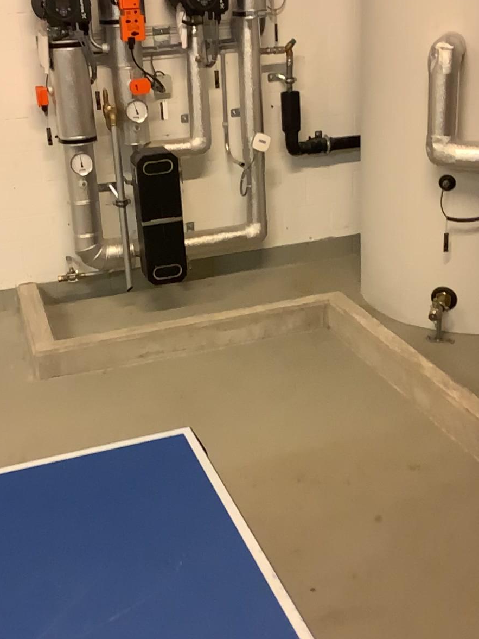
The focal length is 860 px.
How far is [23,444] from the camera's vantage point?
2.98 m

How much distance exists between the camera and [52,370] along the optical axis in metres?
3.40

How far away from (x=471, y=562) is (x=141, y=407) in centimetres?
132

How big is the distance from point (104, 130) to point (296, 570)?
2.19 m

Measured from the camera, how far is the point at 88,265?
4049 mm

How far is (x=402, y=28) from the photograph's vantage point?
3304 millimetres

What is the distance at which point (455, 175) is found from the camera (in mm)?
3406

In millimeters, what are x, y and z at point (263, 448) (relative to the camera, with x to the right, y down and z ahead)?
(80, 422, 2896)

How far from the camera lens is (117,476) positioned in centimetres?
141

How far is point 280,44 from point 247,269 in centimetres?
109

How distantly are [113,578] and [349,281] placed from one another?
10.3 feet

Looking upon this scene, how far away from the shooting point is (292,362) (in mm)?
3446

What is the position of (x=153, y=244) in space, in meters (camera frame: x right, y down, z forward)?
(-0.38, -0.33, 3.79)

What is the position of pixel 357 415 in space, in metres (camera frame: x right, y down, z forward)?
(0.41, 0.33, 3.06)

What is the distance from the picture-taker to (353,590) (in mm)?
2255

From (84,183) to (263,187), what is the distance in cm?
93

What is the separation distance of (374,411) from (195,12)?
191 centimetres

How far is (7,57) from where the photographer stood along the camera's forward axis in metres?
3.67
